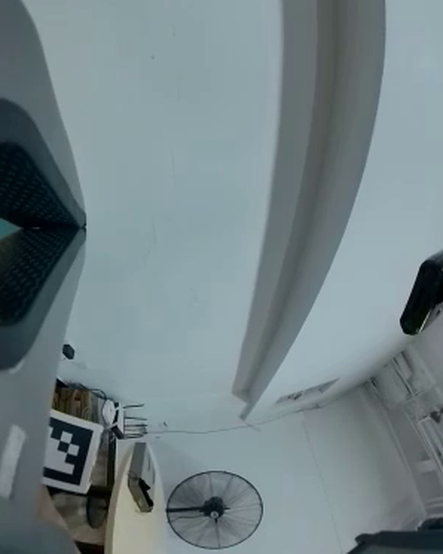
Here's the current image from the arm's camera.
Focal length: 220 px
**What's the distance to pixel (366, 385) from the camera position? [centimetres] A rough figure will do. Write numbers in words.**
Two hundred sixty-six centimetres

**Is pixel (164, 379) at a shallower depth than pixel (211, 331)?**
No

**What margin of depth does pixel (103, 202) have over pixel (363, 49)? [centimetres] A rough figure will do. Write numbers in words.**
Twenty-four centimetres

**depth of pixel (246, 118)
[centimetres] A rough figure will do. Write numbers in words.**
Forty-seven centimetres

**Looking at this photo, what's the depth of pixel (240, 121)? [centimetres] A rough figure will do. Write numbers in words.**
Forty-seven centimetres

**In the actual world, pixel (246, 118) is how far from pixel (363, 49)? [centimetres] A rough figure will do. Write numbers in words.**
Thirty-three centimetres

